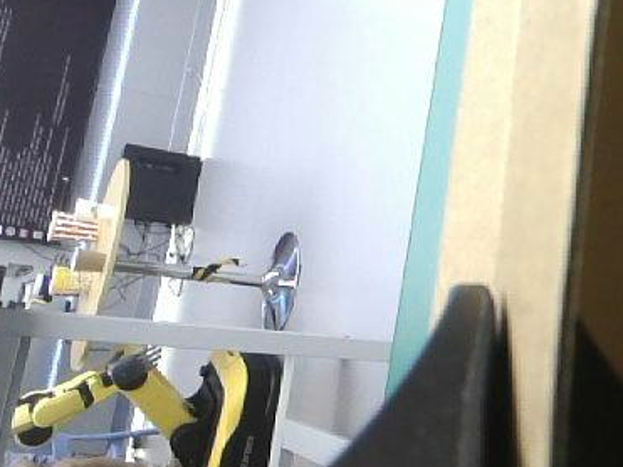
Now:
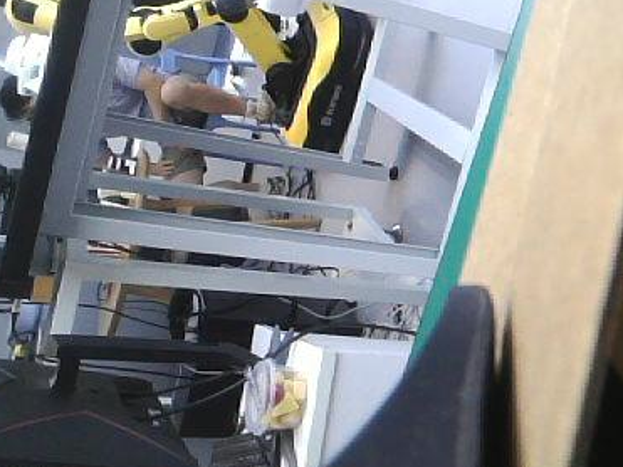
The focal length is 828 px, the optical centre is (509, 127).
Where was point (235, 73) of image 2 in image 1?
[137, 445]
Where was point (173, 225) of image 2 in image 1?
out of view
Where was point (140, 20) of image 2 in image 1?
[29, 407]
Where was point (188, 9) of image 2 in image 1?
[82, 385]
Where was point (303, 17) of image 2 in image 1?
[207, 369]
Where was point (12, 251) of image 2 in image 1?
out of view
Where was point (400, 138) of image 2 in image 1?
out of view
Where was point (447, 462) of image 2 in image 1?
on the gripper
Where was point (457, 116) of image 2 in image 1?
hidden
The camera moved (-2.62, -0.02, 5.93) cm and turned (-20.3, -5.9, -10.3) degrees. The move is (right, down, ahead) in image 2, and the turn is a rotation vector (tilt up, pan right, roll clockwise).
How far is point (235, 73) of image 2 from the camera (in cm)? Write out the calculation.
In image 1: (137, 445)
Lens distortion: small
Corrected for the turn = (137, 445) rotated by (20.3, 5.9, 10.3) degrees = (232, 76)
Shift in x = 232 − 235 = -3 px, too small to triangulate
Estimated depth ≈ 313.7 cm
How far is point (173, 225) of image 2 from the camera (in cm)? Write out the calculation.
In image 1: out of view, so can't triangulate
Estimated depth ≈ 138.8 cm
